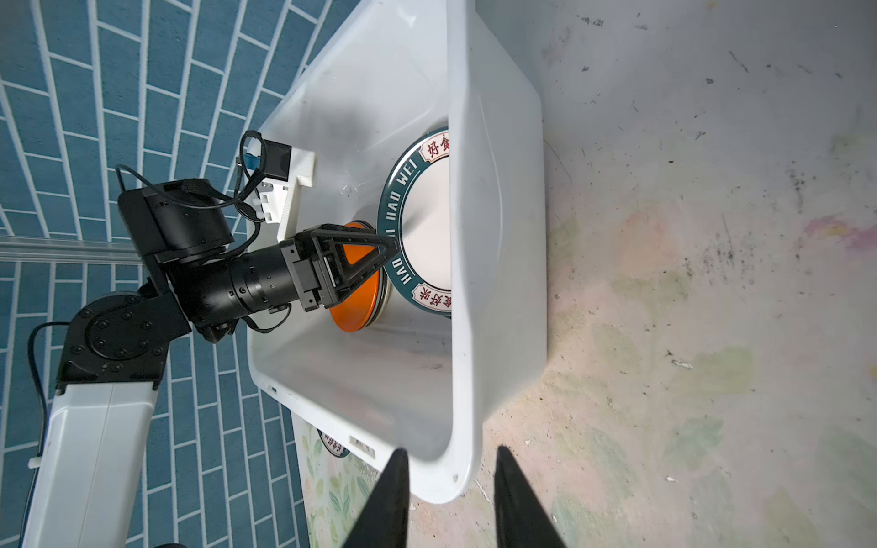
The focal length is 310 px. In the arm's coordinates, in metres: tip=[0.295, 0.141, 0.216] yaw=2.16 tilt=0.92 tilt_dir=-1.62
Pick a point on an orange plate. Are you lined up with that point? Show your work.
Orange plate: at (354, 313)
Where the gripper would land if it went straight down: (636, 362)
Offset right in the image ~ -0.347 m
Offset up in the image ~ 0.023 m
Image right, in the arm's axes = (cos(yaw), sin(yaw)) = (cos(2.16), sin(2.16)) = (-0.556, 0.831)
Image up, in the arm's axes = (-sin(yaw), cos(yaw)) = (-0.831, -0.556)
Move = offset right * image right + offset up * image up = -0.347 * (-0.556, 0.831) + 0.023 * (-0.831, -0.556) = (0.174, -0.301) m
Target = tip + move = (0.295, 0.141) + (0.174, -0.301) = (0.469, -0.160) m
Distance to move = sqrt(0.174**2 + (-0.301)**2) = 0.348 m
Lined up (within 0.02 m)? 0.348 >= 0.02, so no
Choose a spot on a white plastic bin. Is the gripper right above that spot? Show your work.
White plastic bin: at (412, 69)
Where the gripper would land if it went straight down: (636, 362)
Offset right in the image ~ -0.149 m
Offset up in the image ~ 0.240 m
Image right, in the arm's axes = (cos(yaw), sin(yaw)) = (cos(2.16), sin(2.16)) = (-0.556, 0.831)
Image up, in the arm's axes = (-sin(yaw), cos(yaw)) = (-0.831, -0.556)
Move = offset right * image right + offset up * image up = -0.149 * (-0.556, 0.831) + 0.240 * (-0.831, -0.556) = (-0.117, -0.257) m
Target = tip + move = (0.295, 0.141) + (-0.117, -0.257) = (0.178, -0.116) m
Distance to move = sqrt((-0.117)**2 + (-0.257)**2) = 0.282 m
Lined up (within 0.02 m)? 0.282 >= 0.02, so no
